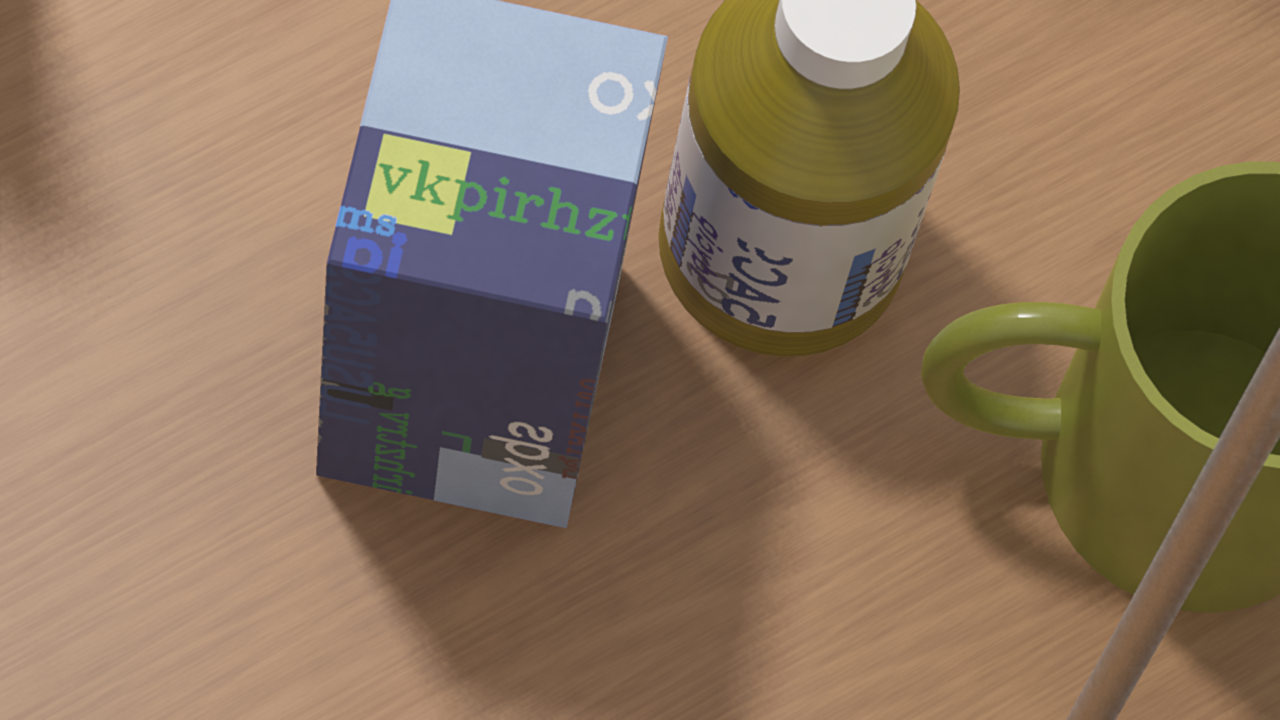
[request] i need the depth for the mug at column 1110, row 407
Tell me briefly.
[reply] 0.98 meters.
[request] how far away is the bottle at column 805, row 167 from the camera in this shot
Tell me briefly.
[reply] The depth is 0.98 meters.
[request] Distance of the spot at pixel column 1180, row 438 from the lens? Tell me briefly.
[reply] Depth: 0.96 meters.
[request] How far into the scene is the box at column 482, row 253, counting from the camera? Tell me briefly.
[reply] About 0.93 meters.
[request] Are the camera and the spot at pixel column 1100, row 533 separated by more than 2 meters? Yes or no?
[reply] no
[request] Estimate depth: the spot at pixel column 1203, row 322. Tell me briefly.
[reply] Maybe 1.06 meters.
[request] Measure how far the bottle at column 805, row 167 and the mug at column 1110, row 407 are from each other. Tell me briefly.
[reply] Around 0.09 meters, point to point.
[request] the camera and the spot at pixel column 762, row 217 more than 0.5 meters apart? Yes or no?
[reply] yes
